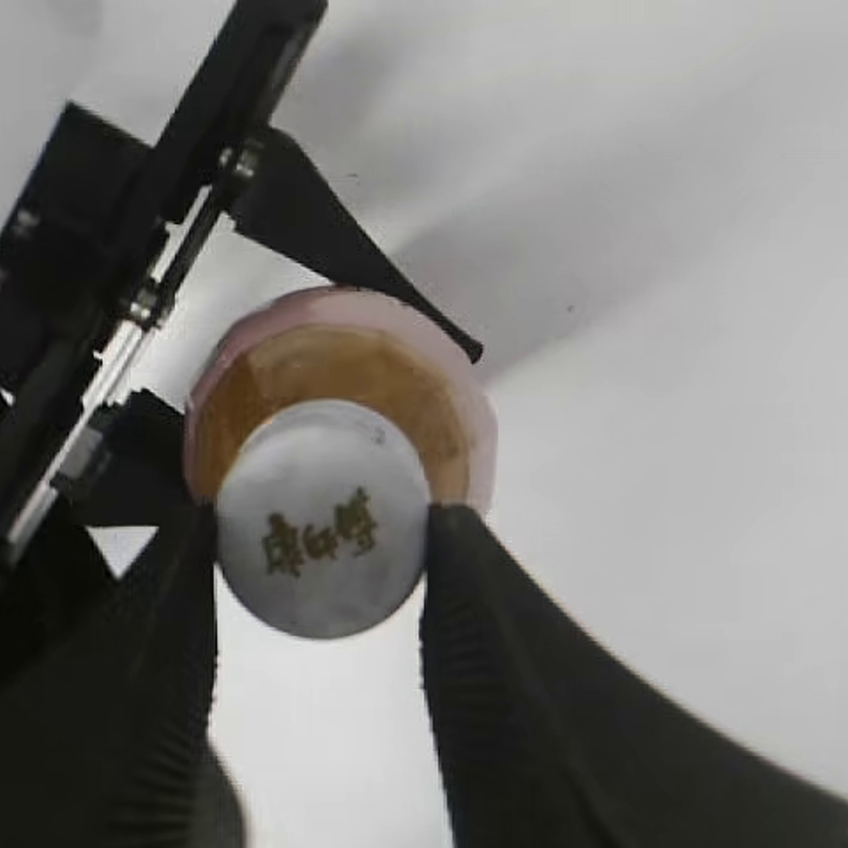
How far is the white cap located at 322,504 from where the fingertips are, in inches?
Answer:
That's about 0.6 inches.
